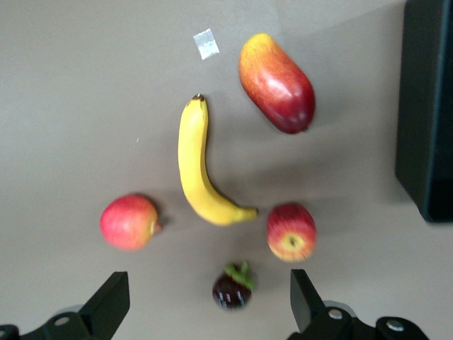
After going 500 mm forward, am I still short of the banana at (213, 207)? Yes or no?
No
